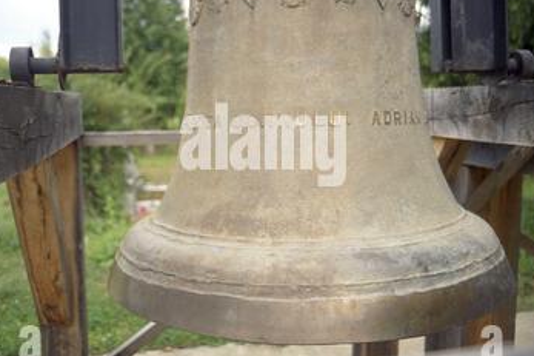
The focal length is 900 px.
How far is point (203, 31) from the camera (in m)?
1.74
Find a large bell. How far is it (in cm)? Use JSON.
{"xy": [308, 204], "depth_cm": 162.6}
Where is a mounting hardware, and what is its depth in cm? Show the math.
Location: (30, 65)
Edge pixels: (10, 62), (59, 68)
Span in pixels = sqrt((59 - 10)^2 + (68 - 62)^2) = 49 px
True span: about 10.0 cm
Depth = focal length * true span / span in pixels = 900 * 10.0 / 49 = 183.7 cm
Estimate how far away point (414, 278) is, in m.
1.57
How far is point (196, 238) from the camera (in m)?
1.65
